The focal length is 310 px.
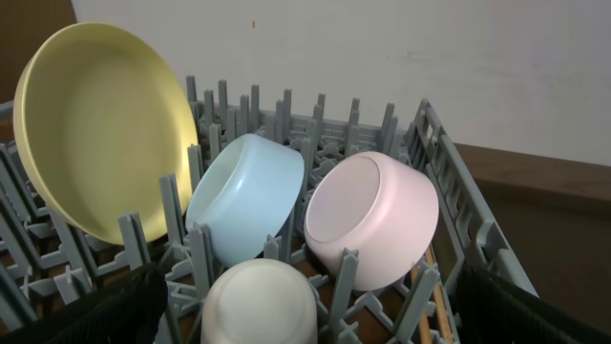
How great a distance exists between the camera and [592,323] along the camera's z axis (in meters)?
0.281

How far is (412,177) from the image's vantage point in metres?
0.237

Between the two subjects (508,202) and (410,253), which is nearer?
(410,253)

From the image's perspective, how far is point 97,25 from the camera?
234 mm

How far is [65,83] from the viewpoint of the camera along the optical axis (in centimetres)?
22.5

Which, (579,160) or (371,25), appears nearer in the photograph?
(371,25)

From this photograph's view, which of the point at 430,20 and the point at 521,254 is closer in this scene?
the point at 521,254

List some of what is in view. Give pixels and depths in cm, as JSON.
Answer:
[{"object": "plate", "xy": [95, 134], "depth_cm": 25.2}]

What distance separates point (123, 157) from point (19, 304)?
0.127 meters

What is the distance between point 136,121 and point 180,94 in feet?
0.196

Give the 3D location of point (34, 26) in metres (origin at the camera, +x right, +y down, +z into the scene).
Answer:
(-0.459, -0.245, 0.516)

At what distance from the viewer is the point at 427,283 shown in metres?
0.201

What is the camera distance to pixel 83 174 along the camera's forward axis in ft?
0.778

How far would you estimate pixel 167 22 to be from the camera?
557 millimetres

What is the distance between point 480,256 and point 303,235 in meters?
0.164

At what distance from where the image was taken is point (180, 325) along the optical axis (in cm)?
23.9

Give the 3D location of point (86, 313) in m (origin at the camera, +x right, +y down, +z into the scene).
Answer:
(-0.048, 0.031, 0.066)

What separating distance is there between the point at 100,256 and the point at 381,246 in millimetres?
261
